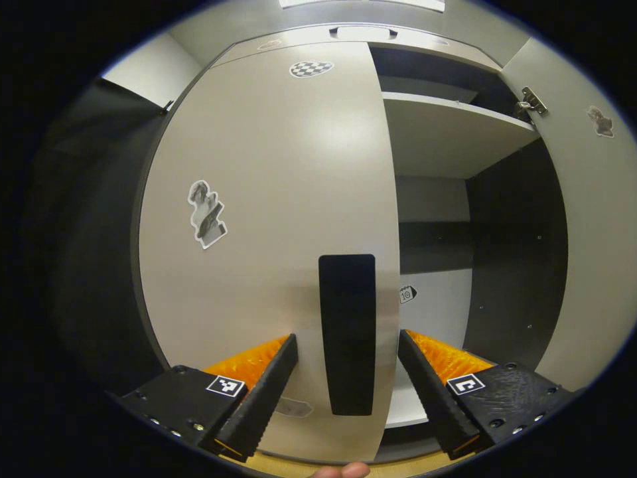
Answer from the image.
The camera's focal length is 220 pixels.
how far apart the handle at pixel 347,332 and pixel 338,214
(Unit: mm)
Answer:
83 mm
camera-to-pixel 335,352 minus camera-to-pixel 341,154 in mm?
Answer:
-37 mm
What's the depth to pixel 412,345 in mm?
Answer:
109 mm
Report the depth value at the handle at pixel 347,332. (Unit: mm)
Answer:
104 mm
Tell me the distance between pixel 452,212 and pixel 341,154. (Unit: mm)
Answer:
412 mm
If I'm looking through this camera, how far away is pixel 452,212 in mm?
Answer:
425 mm
